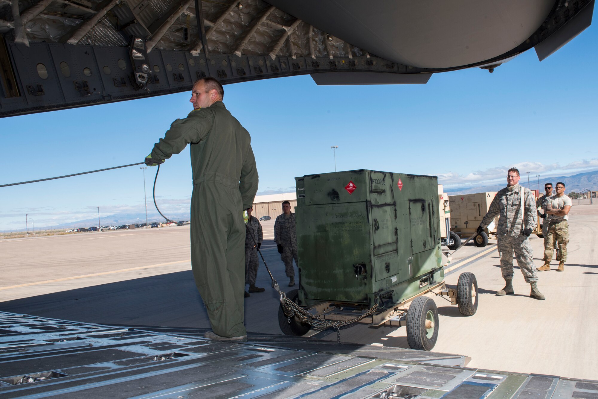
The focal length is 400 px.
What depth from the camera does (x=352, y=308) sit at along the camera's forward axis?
194 inches

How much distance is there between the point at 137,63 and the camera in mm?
6301

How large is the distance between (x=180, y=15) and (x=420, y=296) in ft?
19.2

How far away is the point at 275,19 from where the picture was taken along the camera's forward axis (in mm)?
8766

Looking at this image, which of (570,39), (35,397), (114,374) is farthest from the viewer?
(570,39)

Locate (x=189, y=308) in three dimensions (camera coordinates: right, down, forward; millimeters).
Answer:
(-2160, 2134, 7859)

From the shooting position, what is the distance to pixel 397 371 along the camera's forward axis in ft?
7.94

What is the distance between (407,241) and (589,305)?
349cm

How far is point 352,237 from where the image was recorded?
4.68 m

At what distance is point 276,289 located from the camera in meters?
4.23

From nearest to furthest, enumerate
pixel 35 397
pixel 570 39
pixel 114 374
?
1. pixel 35 397
2. pixel 114 374
3. pixel 570 39

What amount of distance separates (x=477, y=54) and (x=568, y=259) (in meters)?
6.33

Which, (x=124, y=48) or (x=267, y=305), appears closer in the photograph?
(x=124, y=48)

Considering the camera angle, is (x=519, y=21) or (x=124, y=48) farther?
(x=519, y=21)

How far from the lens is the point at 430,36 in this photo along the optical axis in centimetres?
848

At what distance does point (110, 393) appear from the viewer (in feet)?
6.39

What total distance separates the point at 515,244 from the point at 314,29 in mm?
6406

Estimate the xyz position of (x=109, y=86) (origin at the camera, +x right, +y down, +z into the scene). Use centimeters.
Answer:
(-287, -170, 605)

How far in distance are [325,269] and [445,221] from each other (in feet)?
35.8

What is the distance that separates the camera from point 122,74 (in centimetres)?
620

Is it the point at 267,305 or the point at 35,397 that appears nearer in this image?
the point at 35,397

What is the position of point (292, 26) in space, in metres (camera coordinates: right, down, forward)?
(-0.14, -3.83, 8.88)

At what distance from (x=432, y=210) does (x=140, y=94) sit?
5.01m
